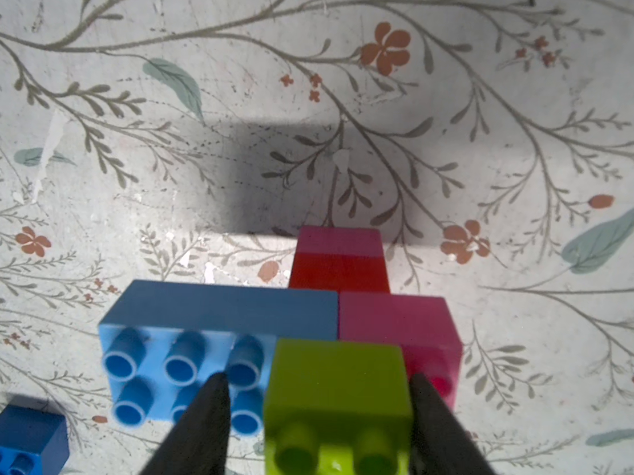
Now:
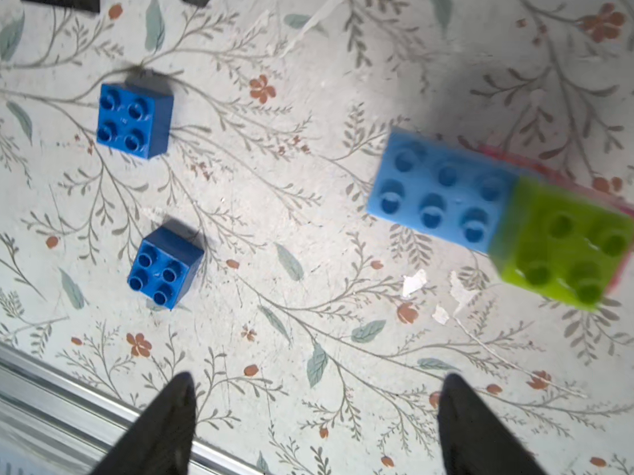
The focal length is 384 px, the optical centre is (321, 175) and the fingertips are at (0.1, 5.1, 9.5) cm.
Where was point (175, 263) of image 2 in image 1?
[22, 456]
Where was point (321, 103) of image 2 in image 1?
[104, 237]
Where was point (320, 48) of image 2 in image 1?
[72, 178]
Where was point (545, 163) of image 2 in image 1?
[382, 229]
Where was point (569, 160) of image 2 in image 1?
[409, 216]
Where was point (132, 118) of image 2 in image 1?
out of view
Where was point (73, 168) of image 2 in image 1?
out of view
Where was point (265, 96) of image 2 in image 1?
[40, 248]
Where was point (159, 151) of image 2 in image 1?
out of view
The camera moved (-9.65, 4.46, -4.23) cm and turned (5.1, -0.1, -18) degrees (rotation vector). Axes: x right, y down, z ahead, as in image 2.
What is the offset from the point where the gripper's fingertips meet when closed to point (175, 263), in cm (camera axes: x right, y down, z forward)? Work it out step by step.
Same point in image 1: (22, 456)
Lens distortion: small
Without the rotation = (22, 456) rotated by (-5.1, 0.1, 18) degrees = (-77, 395)
Parallax in x = -77 − 175 = -252 px
Pixels from centre = -77 − 321 = -398 px
Depth = (focal length × move right − pixels from centre × move ahead) / parallax = (384 × (-9.65) − (-398) × (-4.23)) / (-252) = (-3705.6 − 1683.54) / (-252) = -5389.14 / (-252) = 21.4 cm
Right of the camera ≈ -8.1 cm
Down from the camera ≈ 4.6 cm
From the fingertips = (right, down, depth) − fingertips = (-8.1, 4.6, 21.4) − (0.1, 5.1, 9.5) = (-8.2, -0.5, 11.9) cm
Would the fingertips close on that exact spot? no
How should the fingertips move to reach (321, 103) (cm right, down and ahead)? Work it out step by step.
Same point in image 1: (104, 237)
Lens distortion: small
Without the rotation = (104, 237) rotated by (-5.1, 0.1, 18) degrees = (89, 201)
Parallax in x = 89 − 321 = -232 px
Pixels from centre = 89 − 321 = -232 px
Depth = (focal length × move right − pixels from centre × move ahead) / parallax = (384 × (-9.65) − (-232) × (-4.23)) / (-232) = (-3705.6 − 981.36) / (-232) = -4686.96 / (-232) = 20.2 cm
Right of the camera ≈ 0.0 cm
Down from the camera ≈ -3.5 cm
From the fingertips = (right, down, depth) − fingertips = (0.0, -3.5, 20.2) − (0.1, 5.1, 9.5) = (-0.1, -8.6, 10.7) cm
Would the fingertips close on that exact spot? no
